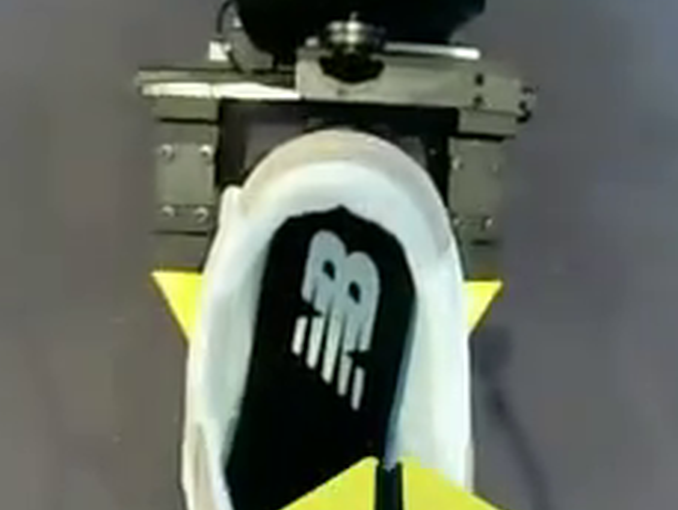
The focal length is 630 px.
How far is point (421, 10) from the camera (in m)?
0.153
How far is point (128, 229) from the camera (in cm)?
25.5
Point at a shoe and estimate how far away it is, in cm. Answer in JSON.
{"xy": [327, 354], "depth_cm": 22.1}
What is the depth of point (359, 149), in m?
0.151
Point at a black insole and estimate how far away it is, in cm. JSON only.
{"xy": [333, 295], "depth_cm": 22.2}
